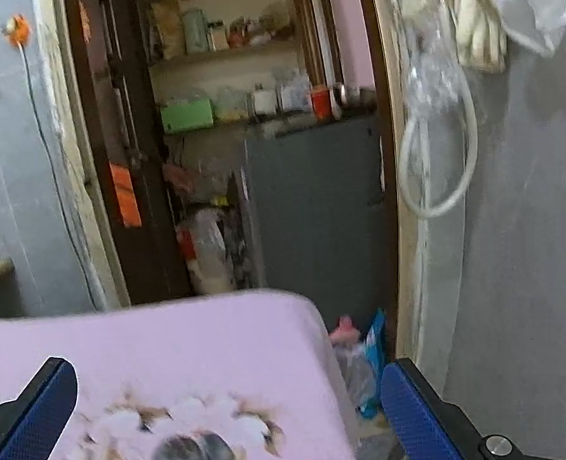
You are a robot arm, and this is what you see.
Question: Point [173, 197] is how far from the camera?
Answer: Estimated at 177.4 cm.

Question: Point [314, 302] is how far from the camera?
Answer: Estimated at 128.1 cm.

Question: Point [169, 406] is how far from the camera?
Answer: Estimated at 31.4 cm.

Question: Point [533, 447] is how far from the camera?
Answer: Estimated at 54.2 cm.

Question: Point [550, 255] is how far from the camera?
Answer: Estimated at 53.2 cm.

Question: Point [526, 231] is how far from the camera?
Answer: Estimated at 59.6 cm.

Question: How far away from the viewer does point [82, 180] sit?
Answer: 73.7 cm.

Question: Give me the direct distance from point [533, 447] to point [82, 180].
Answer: Looks like 105.7 cm.

